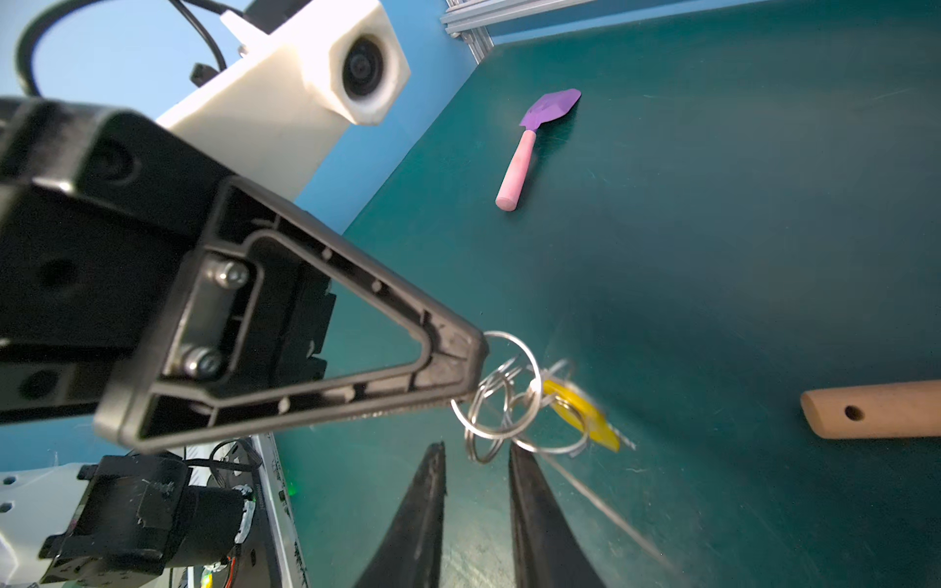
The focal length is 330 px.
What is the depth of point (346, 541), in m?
0.298
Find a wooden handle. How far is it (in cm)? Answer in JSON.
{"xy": [857, 405], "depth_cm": 16.7}
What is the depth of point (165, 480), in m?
0.305
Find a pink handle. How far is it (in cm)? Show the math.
Pixel: (507, 197)
Opposite edges: (503, 210), (529, 130)
Apparent span = √((529 - 503)² + (210 - 130)²) = 84 px
Physical span ≈ 10.6 cm
Distance = focal length · physical span / apparent span = 330 · 10.6 / 84 = 41.6 cm
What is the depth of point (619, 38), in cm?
46.9
